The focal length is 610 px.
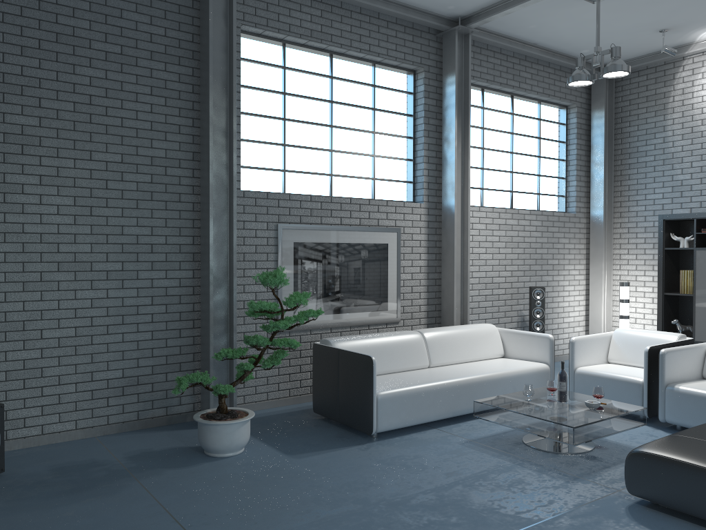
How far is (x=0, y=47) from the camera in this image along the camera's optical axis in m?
4.39

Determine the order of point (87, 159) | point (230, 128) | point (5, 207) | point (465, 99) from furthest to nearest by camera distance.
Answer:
point (465, 99) → point (230, 128) → point (87, 159) → point (5, 207)

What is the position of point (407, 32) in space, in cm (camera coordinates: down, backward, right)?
(-251, -660, 59)

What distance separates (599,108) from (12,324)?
7.43 metres

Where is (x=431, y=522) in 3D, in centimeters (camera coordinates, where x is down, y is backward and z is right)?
(138, -329, 43)

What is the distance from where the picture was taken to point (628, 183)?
8.31m

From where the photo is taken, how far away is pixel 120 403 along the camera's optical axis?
4.92 metres

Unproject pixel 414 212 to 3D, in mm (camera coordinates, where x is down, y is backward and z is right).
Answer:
(-578, -6703, 677)

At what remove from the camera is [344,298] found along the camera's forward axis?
6158mm

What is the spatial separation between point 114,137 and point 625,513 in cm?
441

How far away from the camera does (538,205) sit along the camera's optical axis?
27.0 ft

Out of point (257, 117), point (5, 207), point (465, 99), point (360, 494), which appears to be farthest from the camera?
point (465, 99)

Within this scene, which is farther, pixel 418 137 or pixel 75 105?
pixel 418 137

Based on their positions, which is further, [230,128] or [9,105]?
[230,128]

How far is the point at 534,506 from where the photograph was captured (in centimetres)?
349

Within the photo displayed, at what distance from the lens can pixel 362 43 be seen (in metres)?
6.25

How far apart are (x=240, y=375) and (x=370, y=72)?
3643mm

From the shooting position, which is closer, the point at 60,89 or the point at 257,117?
the point at 60,89

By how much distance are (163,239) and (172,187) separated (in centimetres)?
44

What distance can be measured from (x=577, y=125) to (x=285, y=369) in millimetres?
5380

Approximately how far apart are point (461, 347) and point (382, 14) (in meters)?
3.53

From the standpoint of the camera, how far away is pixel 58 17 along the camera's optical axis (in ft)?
15.1

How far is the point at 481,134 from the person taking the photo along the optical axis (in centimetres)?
758
